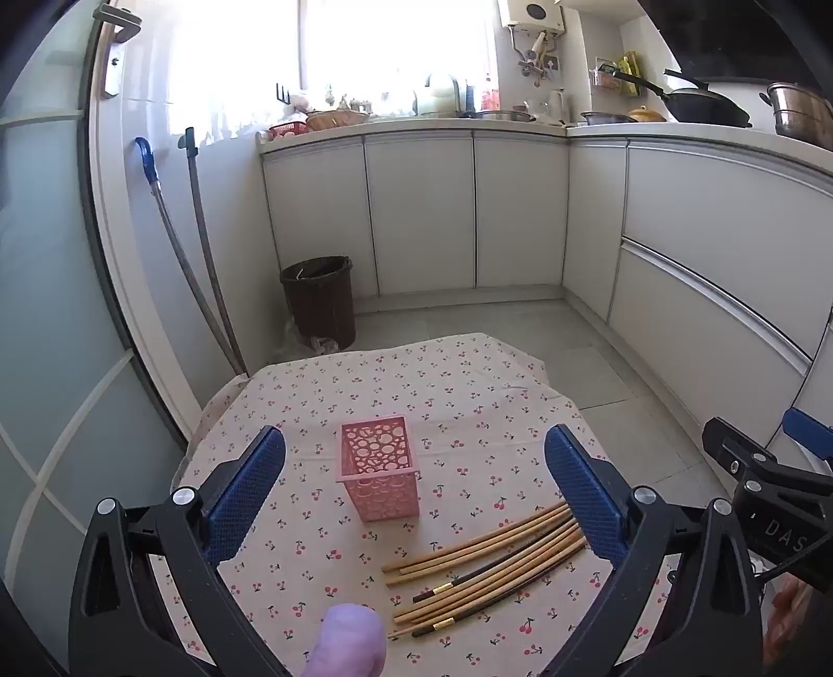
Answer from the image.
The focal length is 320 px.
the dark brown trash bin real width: 22.2 cm
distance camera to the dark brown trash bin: 96.6 cm
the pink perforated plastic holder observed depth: 28.2 cm
